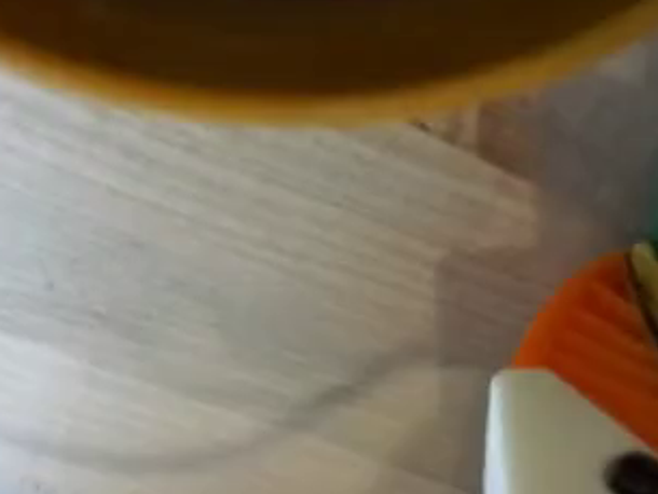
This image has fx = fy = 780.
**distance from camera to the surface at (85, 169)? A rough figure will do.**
It's about 20 centimetres away.

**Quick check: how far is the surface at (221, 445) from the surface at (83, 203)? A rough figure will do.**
It comes to 7 centimetres.

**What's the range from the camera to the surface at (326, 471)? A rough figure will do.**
The depth is 22 centimetres.

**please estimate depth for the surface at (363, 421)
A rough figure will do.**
Looks like 22 centimetres.

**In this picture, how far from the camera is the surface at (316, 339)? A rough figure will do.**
21 centimetres.

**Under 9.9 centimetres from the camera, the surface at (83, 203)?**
No.

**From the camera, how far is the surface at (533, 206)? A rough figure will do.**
Around 19 centimetres.

